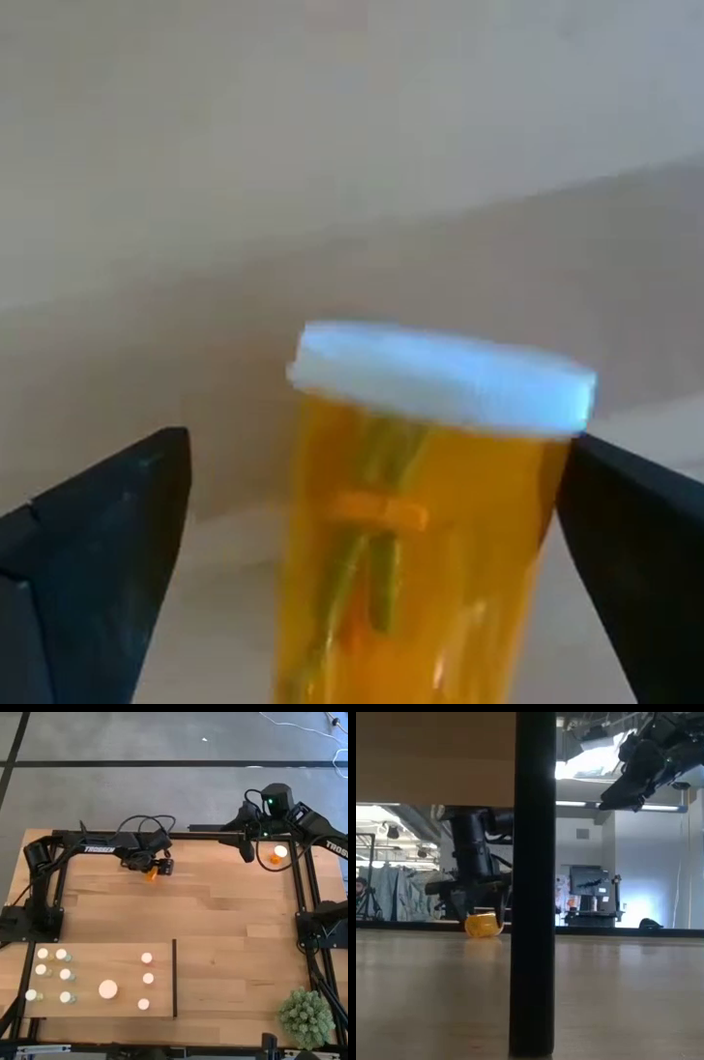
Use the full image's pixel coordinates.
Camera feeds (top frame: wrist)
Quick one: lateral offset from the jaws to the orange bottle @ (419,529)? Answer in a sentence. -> It comes to 0.3 inches to the right.
